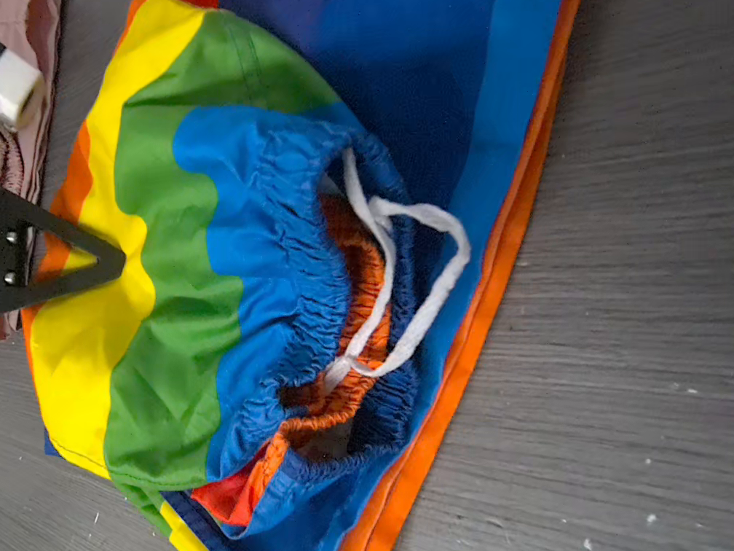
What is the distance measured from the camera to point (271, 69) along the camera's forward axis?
208mm

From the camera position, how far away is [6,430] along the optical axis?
1.314 feet

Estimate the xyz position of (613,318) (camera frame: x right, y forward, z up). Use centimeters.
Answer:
(8.1, 18.9, -1.5)

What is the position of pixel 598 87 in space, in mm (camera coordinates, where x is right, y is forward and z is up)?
(77, 200, 60)

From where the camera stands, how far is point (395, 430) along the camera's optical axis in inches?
7.96

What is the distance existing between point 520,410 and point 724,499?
60 mm

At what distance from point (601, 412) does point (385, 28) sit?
16.7cm

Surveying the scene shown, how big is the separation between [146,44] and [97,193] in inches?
3.08

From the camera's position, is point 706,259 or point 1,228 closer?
point 706,259

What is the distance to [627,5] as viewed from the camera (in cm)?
19.9

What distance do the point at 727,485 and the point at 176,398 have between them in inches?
8.02

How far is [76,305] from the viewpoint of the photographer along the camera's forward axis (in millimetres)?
249

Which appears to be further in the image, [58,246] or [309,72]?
[58,246]

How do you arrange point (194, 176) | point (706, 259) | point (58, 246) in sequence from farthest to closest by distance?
point (58, 246) → point (194, 176) → point (706, 259)

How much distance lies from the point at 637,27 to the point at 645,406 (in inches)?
4.70

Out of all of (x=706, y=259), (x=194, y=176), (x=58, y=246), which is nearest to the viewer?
(x=706, y=259)

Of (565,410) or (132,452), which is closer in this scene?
(565,410)

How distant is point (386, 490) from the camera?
0.205m

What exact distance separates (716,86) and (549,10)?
0.057 metres

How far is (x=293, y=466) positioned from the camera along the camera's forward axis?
18.2cm

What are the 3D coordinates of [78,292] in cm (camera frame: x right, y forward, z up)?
(-16.3, 24.9, -0.9)

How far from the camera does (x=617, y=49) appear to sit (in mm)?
199

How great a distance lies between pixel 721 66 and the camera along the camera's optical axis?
7.29 inches
